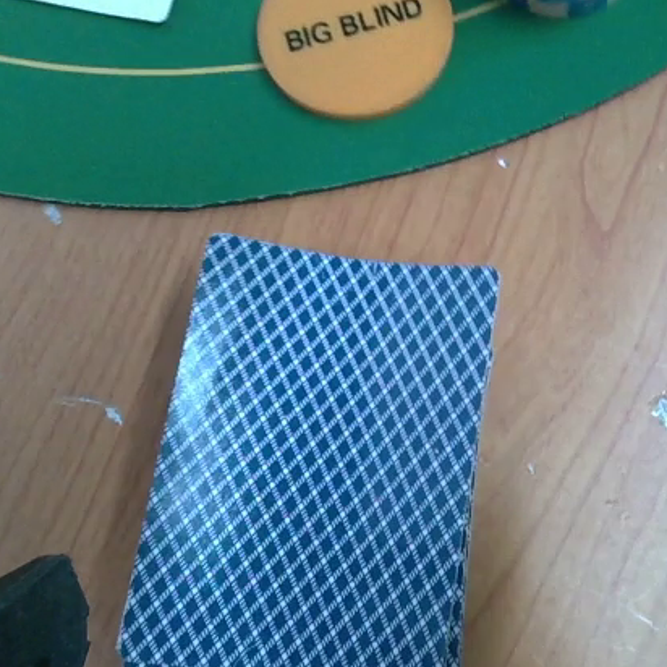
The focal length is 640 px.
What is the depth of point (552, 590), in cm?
14.0
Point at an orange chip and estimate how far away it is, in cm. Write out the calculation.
Location: (353, 46)
Endpoints: (259, 46), (450, 46)
Span in the image = 450 - 259 = 191 px
Real span ≈ 4.7 cm
Distance = focal length · real span / span in the image = 640 · 4.7 / 191 = 15.7 cm
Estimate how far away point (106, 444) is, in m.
0.15
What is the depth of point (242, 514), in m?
0.12
